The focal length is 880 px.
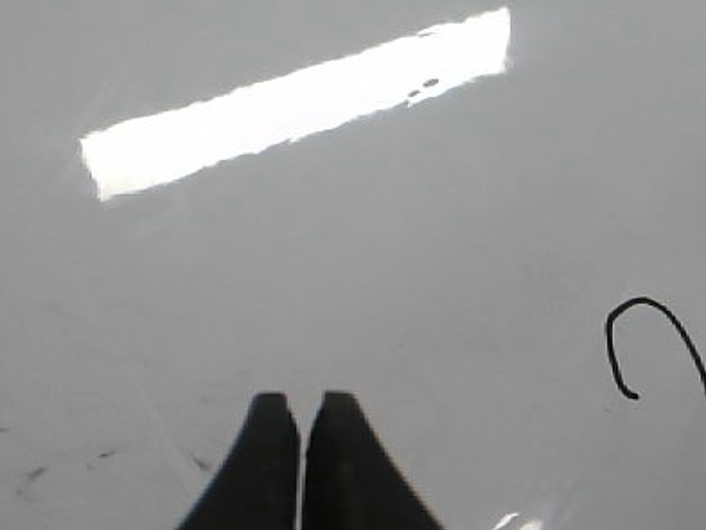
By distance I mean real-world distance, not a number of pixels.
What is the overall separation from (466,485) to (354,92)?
0.15 m

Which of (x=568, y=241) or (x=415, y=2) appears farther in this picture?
(x=415, y=2)

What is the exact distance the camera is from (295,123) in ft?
1.10

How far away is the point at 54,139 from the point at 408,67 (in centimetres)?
14.0

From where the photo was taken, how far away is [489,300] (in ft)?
1.07

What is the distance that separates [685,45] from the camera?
1.252ft

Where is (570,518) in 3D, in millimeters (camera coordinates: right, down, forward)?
(72, 84, 307)

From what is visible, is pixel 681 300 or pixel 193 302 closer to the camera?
pixel 193 302

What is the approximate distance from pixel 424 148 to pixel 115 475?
16.3 cm

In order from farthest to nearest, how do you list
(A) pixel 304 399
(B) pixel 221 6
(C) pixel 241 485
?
(B) pixel 221 6 > (A) pixel 304 399 > (C) pixel 241 485

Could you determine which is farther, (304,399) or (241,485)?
(304,399)

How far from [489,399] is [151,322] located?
11.9 cm

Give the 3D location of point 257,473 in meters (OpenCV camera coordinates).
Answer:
(-0.010, 0.021, 0.091)

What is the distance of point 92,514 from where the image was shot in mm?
277

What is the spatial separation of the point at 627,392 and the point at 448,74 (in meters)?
0.14

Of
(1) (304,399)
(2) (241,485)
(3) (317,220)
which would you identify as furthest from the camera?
(3) (317,220)

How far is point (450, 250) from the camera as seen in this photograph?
0.33m

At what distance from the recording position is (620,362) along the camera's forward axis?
32.9 cm

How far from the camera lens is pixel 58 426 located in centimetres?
28.2

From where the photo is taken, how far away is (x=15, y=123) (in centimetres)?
31.3

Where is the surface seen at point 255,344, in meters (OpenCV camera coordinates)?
(-0.033, 0.027, 0.304)

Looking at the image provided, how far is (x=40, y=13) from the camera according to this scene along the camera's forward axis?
330mm

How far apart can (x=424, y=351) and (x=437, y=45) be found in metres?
0.13
